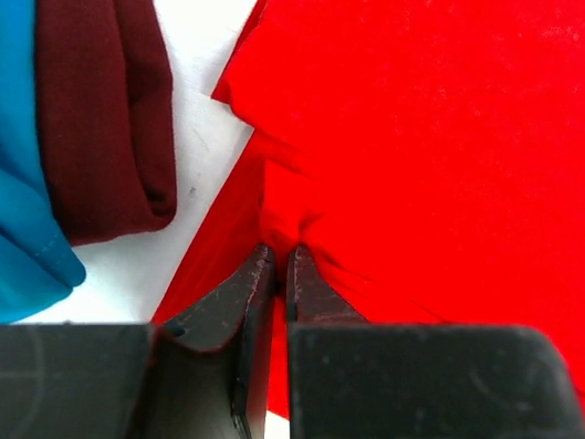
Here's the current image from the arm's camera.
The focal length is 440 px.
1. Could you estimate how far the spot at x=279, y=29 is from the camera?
about 0.134 metres
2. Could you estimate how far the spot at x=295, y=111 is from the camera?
about 0.137 metres
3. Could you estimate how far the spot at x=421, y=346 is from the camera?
about 0.034 metres
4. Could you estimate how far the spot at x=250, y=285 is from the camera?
about 0.104 metres
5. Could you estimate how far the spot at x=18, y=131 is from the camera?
about 0.107 metres
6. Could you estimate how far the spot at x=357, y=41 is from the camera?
about 0.134 metres
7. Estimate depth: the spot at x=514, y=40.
about 0.134 metres
